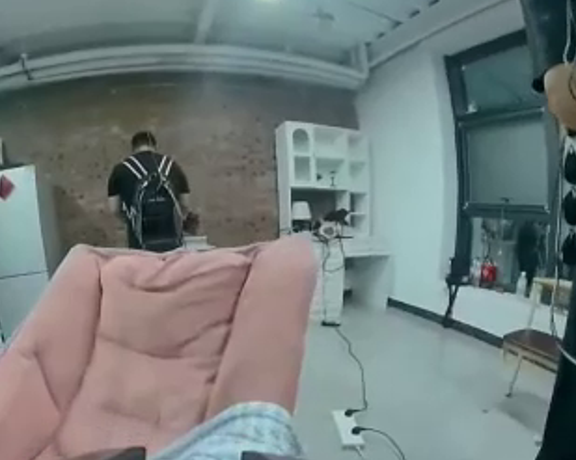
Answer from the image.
Q: From the camera's point of view, which is nearer: the spot at pixel [379, 209] or the spot at pixel [355, 419]?
(A) the spot at pixel [355, 419] (B) the spot at pixel [379, 209]
A: A
Q: depth of the spot at pixel [254, 81]
(A) 5.76 m (B) 3.01 m (C) 0.82 m (D) 1.58 m
A: B
Q: Estimate the real-world distance between the spot at pixel [254, 81] and the spot at pixel [355, 419].
(A) 1.14 m (B) 2.24 m (C) 3.13 m (D) 1.60 m
A: C
Q: What distance separates the spot at pixel [58, 317] from the camera?
(A) 0.47 m (B) 0.98 m (C) 0.11 m (D) 0.23 m
A: A
